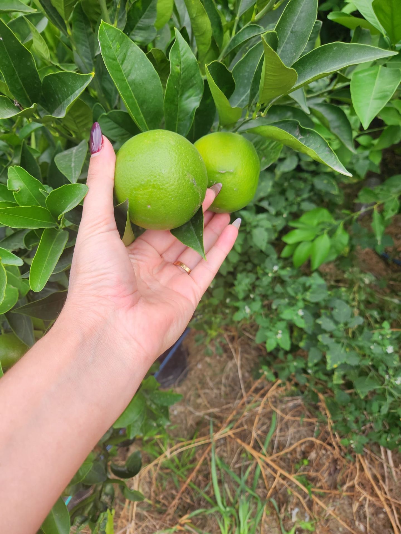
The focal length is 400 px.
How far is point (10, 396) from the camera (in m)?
0.254
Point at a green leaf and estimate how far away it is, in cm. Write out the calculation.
Pixel: (132, 77)
Endpoints: (104, 22), (157, 127)
Size in the image = √((157 - 104)² + (127 - 22)²) = 118 px
Actual size ≈ 7.7 cm
Distance from the camera = focal length · actual size / size in the image = 400 · 7.7 / 118 = 26.1 cm
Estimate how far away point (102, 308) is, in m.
0.302
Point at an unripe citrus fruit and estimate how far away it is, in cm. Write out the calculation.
Pixel: (160, 179)
Endpoints: (146, 132), (173, 227)
Size in the image = √((173 - 146)² + (227 - 132)²) = 99 px
Actual size ≈ 6.5 cm
Distance from the camera = focal length · actual size / size in the image = 400 · 6.5 / 99 = 26.3 cm
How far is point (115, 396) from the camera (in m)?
0.290
